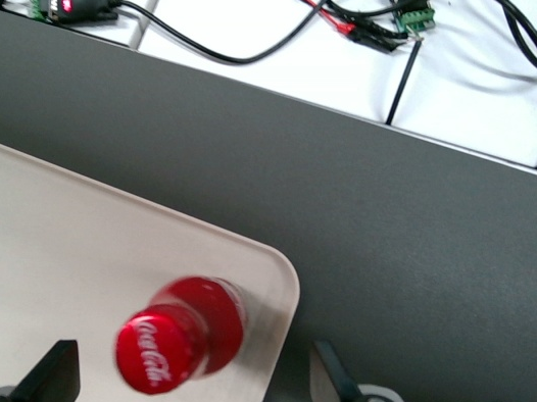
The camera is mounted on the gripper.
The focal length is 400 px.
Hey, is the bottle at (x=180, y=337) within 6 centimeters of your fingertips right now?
yes
